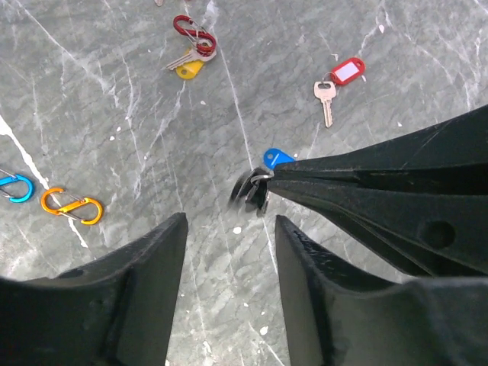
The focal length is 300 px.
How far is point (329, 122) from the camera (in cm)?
32.1
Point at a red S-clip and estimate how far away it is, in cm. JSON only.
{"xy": [197, 32], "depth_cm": 30.0}
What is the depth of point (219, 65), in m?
0.310
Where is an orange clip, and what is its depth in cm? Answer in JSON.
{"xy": [84, 201], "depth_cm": 25.9}
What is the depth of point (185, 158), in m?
0.287
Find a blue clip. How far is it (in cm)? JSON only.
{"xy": [275, 156], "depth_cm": 30.1}
